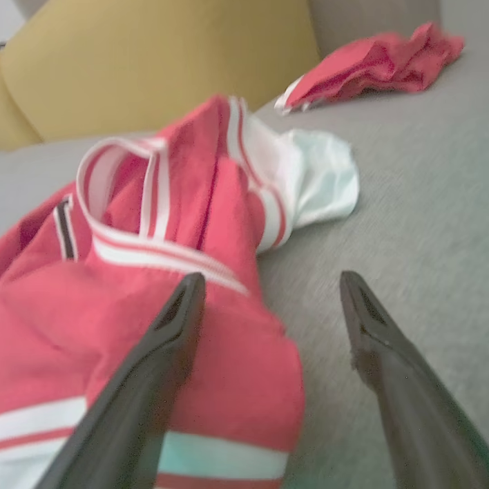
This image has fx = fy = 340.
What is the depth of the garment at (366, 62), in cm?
32.6
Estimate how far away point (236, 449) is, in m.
0.086
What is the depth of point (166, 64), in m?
0.645
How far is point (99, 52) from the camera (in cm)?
74.1
